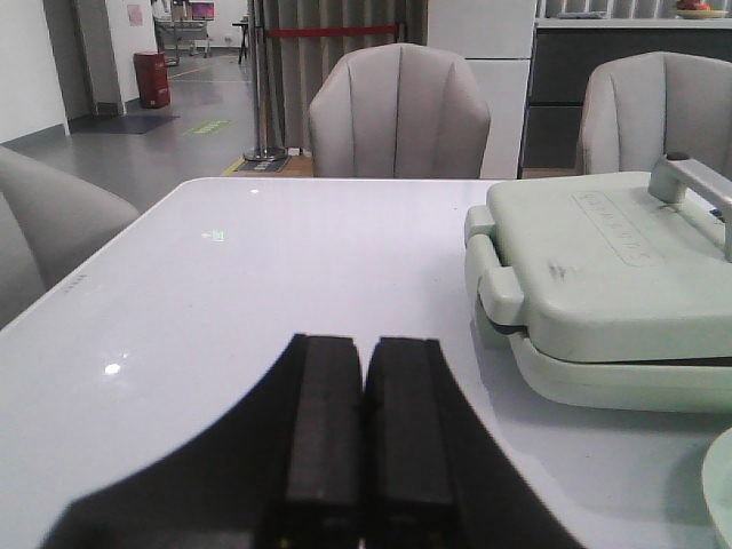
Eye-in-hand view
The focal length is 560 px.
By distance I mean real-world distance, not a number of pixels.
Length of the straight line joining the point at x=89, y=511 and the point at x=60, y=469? Approx. 34.4 centimetres
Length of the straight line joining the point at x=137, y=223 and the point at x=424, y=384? Approx. 71.5 centimetres
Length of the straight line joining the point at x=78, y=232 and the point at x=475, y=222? Approx. 50.6 centimetres
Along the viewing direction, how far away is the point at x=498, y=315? Approx. 37.5 centimetres
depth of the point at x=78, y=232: Approx. 71.0 centimetres
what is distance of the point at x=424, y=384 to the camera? Approx. 9.6 centimetres
